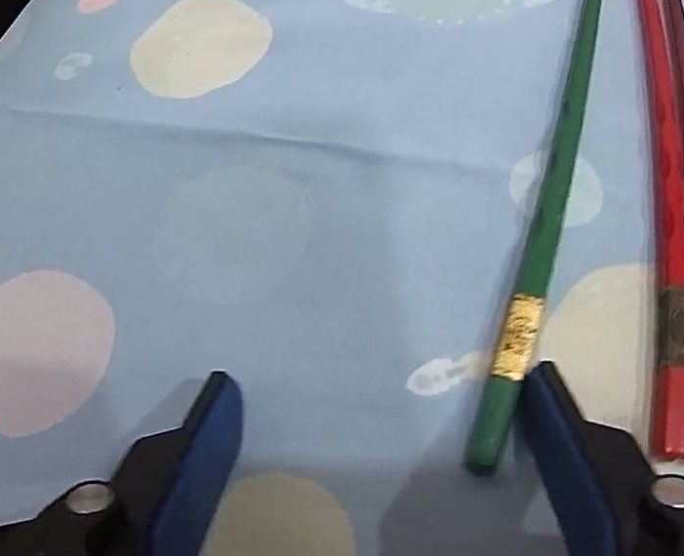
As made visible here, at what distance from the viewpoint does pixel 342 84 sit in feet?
0.540

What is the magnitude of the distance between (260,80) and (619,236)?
109mm

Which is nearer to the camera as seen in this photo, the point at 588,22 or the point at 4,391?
the point at 4,391

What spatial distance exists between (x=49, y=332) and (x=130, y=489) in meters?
0.075

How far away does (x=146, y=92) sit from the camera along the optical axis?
0.568ft

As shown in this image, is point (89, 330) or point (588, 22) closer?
point (89, 330)

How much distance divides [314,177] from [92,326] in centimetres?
6.9

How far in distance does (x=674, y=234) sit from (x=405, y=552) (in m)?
0.097

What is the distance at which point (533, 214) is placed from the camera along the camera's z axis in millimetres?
141

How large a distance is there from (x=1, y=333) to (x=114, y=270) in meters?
0.038

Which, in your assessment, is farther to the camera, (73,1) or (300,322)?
(73,1)

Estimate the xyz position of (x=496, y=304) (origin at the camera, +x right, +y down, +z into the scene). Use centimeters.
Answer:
(3.5, 0.6, 13.3)

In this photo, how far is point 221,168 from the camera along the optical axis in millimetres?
157

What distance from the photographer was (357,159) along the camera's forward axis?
153 mm

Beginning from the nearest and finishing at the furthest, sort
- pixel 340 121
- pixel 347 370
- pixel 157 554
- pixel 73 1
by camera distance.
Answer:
pixel 157 554 < pixel 347 370 < pixel 340 121 < pixel 73 1

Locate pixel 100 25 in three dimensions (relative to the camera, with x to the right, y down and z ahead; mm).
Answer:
(-89, -89, 191)

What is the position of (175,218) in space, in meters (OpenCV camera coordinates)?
(-0.043, -0.015, 0.152)

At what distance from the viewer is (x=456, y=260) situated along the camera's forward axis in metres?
0.138

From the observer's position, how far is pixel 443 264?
138 mm

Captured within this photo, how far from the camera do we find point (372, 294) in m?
0.137

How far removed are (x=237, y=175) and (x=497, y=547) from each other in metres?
0.111

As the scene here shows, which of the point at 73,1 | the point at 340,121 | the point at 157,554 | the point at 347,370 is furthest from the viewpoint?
the point at 73,1

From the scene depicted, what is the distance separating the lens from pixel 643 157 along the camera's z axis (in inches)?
5.66
